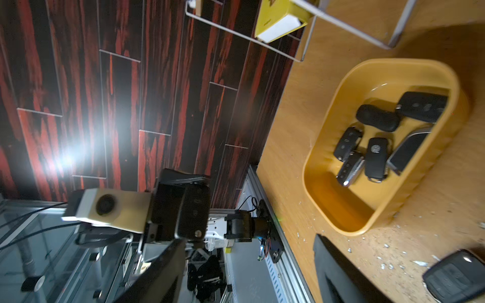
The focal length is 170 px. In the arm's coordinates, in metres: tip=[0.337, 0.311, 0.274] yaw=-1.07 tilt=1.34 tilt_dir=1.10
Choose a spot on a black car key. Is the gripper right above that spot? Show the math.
Black car key: pixel (421, 106)
Spot straight below the gripper: (470, 247)
Error right in the image ≈ 0.026 m (as if seen from straight overhead; perspective puts the point's pixel left of the landing spot)
Error up in the image ≈ 0.156 m
Image right, in the arm's axes = (cos(yaw), sin(yaw)) = (cos(-1.07), sin(-1.07)) = (0.480, -0.877)
Image up, in the arm's axes = (-sin(yaw), cos(yaw)) = (0.877, 0.480)
Move = error right · image right + error up · image up = 0.026 · (0.480, -0.877) + 0.156 · (0.877, 0.480) = (0.149, 0.052) m
Goal = tip + move = (0.337, 0.311) + (0.149, 0.052) = (0.486, 0.363) m
Length of the move = √(0.149² + 0.052²) = 0.158 m
Lined up (within 0.02 m)? 0.158 ≥ 0.02, so no
